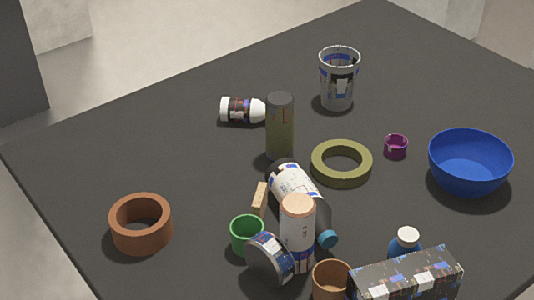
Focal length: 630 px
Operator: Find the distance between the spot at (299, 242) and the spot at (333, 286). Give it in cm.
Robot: 9.2
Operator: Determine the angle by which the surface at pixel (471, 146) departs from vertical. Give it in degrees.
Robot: 22
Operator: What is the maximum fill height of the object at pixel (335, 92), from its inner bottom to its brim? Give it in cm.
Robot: 11.3
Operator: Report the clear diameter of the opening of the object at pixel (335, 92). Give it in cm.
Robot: 7.9
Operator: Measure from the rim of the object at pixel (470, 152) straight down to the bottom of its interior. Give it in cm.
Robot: 5.8
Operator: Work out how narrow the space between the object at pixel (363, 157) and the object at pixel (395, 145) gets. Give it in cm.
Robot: 3.7
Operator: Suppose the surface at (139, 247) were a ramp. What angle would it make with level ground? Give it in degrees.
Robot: 90
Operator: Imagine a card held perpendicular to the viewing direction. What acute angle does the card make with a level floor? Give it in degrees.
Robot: 50
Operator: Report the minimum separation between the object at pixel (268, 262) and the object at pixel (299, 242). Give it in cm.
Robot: 0.7
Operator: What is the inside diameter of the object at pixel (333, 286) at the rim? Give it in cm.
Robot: 5.7
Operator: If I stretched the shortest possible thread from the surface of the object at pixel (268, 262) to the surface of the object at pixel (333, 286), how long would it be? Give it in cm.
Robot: 2.6
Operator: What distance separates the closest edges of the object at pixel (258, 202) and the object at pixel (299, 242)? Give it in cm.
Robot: 7.0
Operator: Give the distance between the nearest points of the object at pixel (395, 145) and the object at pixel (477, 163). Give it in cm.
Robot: 4.9
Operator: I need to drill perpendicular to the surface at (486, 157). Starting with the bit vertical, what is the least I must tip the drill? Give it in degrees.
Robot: 63
